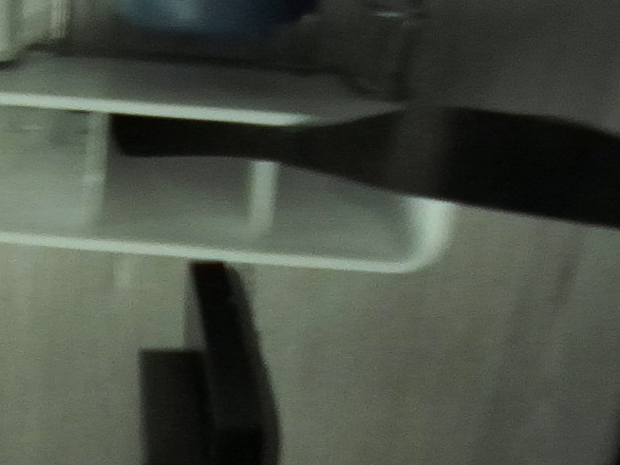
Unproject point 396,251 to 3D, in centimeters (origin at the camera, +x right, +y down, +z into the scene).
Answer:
(2.4, 0.6, 31.3)

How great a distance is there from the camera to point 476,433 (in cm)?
45.9

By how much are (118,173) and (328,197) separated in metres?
0.068

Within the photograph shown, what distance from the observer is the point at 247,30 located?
0.312 m

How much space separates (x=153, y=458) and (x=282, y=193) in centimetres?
21.5

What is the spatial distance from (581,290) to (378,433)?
0.101 metres

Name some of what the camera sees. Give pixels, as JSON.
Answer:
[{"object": "knife", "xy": [507, 158]}]

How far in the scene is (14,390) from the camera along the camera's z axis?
0.422 metres

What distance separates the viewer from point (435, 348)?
0.441m

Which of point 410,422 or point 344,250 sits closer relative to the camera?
point 344,250

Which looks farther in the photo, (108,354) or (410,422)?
(410,422)

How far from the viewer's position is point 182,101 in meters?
0.291

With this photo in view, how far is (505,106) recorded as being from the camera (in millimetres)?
407

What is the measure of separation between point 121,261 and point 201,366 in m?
0.278

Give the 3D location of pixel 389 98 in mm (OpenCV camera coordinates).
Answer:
(28, -49, 397)

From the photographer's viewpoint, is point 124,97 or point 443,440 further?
point 443,440

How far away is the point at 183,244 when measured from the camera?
299 mm

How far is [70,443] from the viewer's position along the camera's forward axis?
17.12 inches
